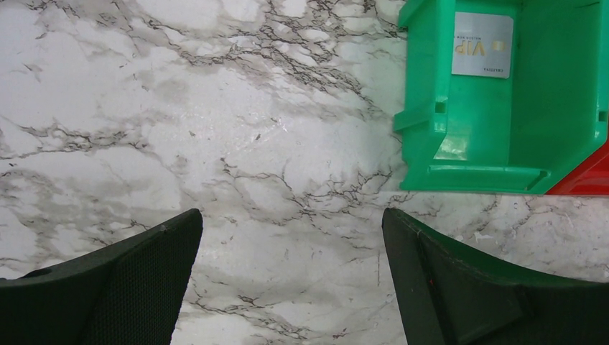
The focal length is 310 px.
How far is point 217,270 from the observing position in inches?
10.52

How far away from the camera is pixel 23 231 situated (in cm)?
25.6

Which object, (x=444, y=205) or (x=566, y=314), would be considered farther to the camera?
(x=444, y=205)

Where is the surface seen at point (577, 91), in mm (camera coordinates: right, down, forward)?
(188, -59, 214)

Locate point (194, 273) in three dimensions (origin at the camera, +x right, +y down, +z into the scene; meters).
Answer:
(-0.097, 0.083, 0.266)

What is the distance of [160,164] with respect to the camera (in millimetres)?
261

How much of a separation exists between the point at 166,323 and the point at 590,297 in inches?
4.66

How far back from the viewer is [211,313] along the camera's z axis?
0.879 feet

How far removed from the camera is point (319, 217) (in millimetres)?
272

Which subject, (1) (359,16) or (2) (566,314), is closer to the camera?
(2) (566,314)

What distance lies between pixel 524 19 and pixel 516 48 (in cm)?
2.3

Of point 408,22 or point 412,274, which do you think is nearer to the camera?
point 412,274

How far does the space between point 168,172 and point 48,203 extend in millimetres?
102

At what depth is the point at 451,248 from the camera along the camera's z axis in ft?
0.31

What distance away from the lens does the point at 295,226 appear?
271 mm

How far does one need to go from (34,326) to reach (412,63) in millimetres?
264

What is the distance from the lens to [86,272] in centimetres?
7.4
